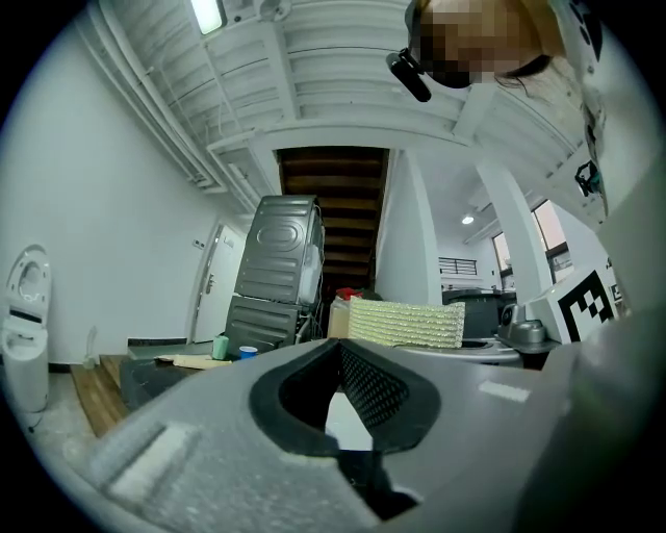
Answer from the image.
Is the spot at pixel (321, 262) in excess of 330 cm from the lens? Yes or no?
no
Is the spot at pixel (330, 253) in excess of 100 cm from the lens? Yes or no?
yes
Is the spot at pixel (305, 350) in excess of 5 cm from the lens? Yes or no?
yes
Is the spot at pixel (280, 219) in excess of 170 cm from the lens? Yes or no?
no
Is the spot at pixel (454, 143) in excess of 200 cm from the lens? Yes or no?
no
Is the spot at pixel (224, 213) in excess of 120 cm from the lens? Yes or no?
yes
